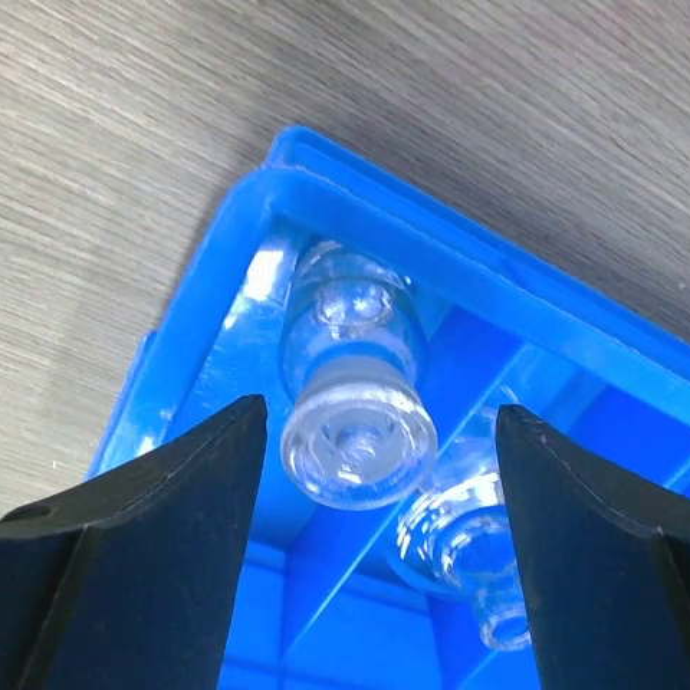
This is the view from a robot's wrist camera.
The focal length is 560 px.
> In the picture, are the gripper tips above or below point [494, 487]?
The gripper tips appear above point [494, 487] in the picture.
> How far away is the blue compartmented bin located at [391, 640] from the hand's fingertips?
I estimate 17.0 cm.
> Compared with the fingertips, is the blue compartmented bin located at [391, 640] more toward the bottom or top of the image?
The blue compartmented bin located at [391, 640] is closer to the bottom edge than the fingertips.
